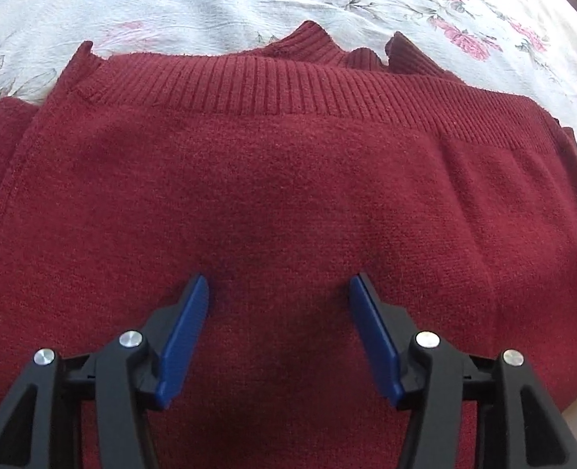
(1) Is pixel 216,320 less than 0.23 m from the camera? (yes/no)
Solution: Yes
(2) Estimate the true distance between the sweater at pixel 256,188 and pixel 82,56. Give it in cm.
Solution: Estimated: 14.3 cm.
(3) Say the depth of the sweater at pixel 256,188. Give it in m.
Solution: Roughly 0.132 m from the viewpoint.
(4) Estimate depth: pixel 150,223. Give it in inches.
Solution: Roughly 4.8 in.
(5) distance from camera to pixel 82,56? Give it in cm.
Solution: 13.6 cm or so.
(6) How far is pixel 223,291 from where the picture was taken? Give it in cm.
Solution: 11.6 cm.
